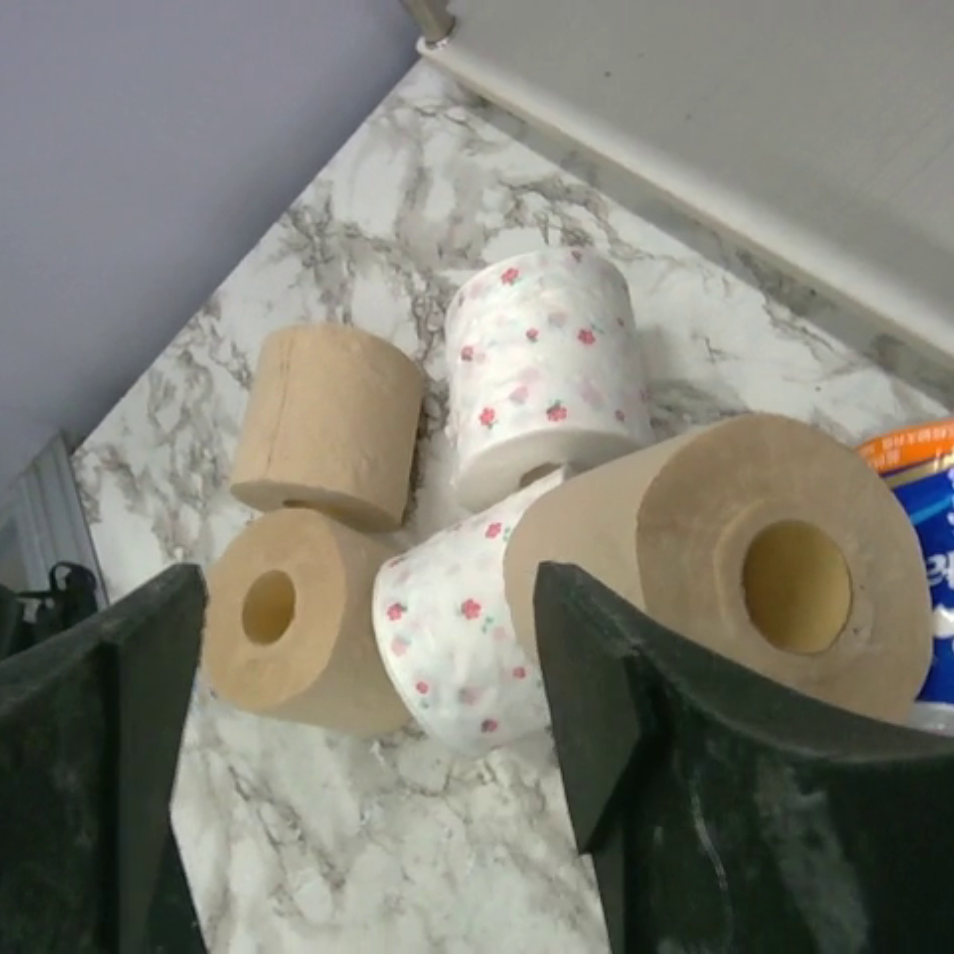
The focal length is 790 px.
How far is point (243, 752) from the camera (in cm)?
54.2
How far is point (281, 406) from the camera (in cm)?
47.9
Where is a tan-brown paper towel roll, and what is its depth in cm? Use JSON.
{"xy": [752, 535], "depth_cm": 23.8}
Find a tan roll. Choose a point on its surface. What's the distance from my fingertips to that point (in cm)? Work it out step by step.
Where the fingertips would meet: at (369, 576), depth: about 14.9 cm
Tan roll: at (289, 640), depth: about 40.7 cm
Forward = object depth - fingertip depth = 40.7 - 14.9 = 25.8 cm
Right of the fingertips: about -5.3 cm
Down from the fingertips: about 6.5 cm
Distance = sqrt(forward^2 + right^2 + down^2) = sqrt(25.8^2 + (-5.3)^2 + 6.5^2) = 27.1 cm
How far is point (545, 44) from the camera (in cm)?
51.9
